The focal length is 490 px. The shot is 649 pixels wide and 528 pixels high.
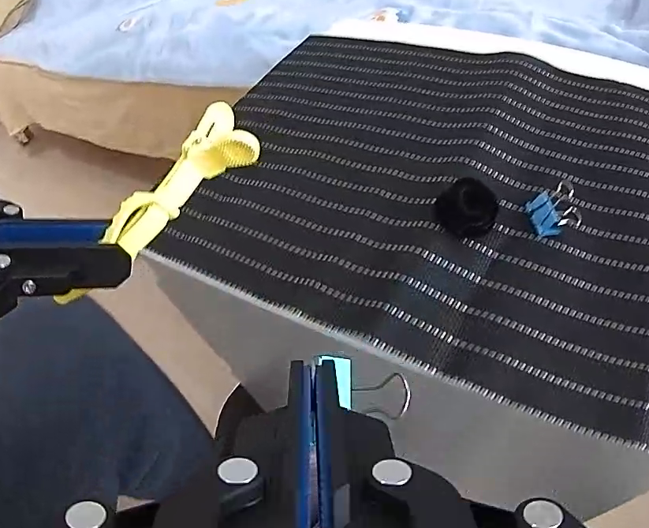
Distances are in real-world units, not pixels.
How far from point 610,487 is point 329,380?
0.793 feet

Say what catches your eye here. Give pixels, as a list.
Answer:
- teal binder clip (343, 380)

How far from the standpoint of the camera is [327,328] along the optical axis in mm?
261

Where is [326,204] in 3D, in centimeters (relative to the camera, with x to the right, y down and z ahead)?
(0.2, -3.9, 31.6)

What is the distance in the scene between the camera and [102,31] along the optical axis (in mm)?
832

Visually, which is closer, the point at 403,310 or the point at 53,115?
the point at 403,310

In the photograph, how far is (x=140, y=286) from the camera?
37.86 inches

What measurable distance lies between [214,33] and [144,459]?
2.048ft

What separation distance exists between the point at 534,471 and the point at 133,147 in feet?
3.29

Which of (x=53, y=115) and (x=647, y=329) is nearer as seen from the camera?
(x=647, y=329)

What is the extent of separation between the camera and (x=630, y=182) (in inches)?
10.74

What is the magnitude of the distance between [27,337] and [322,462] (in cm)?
27.3

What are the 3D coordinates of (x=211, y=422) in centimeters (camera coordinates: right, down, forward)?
(-18.3, 26.1, 75.3)

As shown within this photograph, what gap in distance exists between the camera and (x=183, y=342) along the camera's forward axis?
862 millimetres

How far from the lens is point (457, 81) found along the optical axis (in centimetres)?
37.5

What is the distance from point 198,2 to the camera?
0.77 meters

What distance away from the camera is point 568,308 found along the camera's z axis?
0.23 meters
